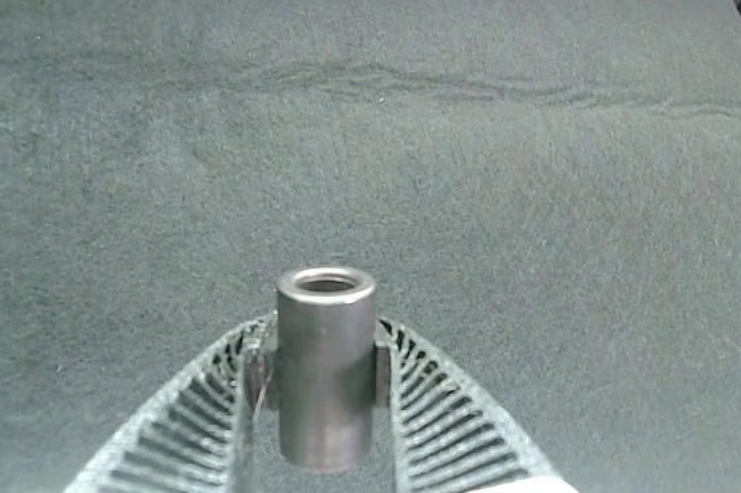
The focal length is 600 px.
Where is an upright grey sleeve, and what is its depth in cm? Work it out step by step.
Pixel: (323, 380)
Endpoints: (273, 370), (375, 370)
Size in the image = 375 - 273 = 102 px
Real size ≈ 2.0 cm
Distance = focal length · real size / size in the image = 600 · 2.0 / 102 = 11.8 cm
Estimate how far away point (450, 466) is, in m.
0.090
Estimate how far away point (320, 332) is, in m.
0.115
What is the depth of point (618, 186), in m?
0.308
